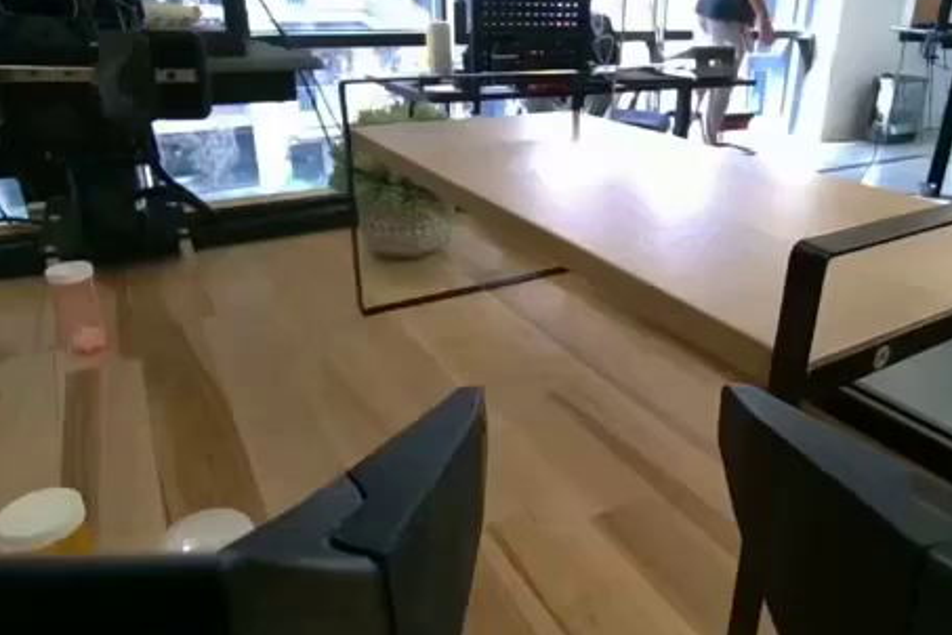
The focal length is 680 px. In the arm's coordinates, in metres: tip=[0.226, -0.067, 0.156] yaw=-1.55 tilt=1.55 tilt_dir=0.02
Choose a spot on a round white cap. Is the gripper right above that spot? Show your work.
Round white cap: at (215, 526)
Spot straight below the gripper: below the picture
Gap right in the picture ≈ -0.131 m
Gap up in the picture ≈ 0.103 m
Picture right, in the arm's axes = (cos(yaw), sin(yaw)) = (cos(-1.55), sin(-1.55)) = (0.021, -1.000)
Picture up, in the arm's axes = (-sin(yaw), cos(yaw)) = (1.000, 0.021)
Move = gap right * picture right + gap up * picture up = -0.131 * (0.021, -1.000) + 0.103 * (1.000, 0.021) = (0.100, 0.133) m
Target = tip + move = (0.226, -0.067) + (0.100, 0.133) = (0.326, 0.066) m
Distance to move = sqrt(0.100^2 + 0.133^2) = 0.166 m
Lined up (within 0.02 m)? 0.166 >= 0.02, so no
